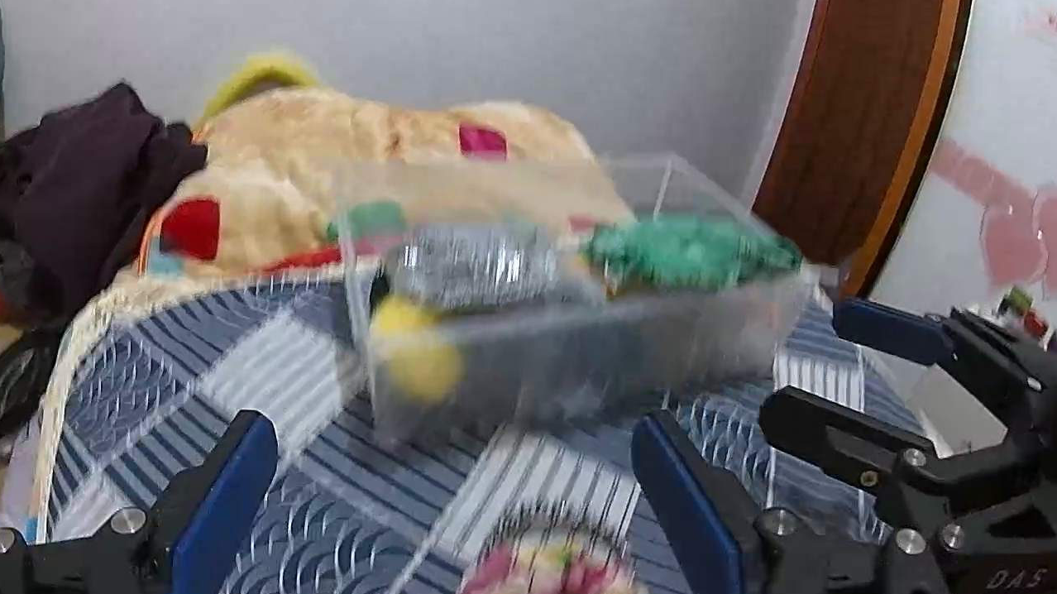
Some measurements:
Operator: 0.04 metres wide hole, the yellow felt ball near <424, 367> pass or not
Answer yes or no.
Robot: Yes.
Operator: Need depth of the yellow felt ball near <424, 367> from the camera. (Unit: metres) A rough figure will do. Answer in a sentence.
Robot: The depth of the yellow felt ball near <424, 367> is 0.20 metres.
Operator: What's the span of the yellow felt ball near <424, 367> along its longest direction (metres)? A rough figure will do. Answer in a sentence.
Robot: In the real world, the longest dimension of the yellow felt ball near <424, 367> is about 0.05 metres.
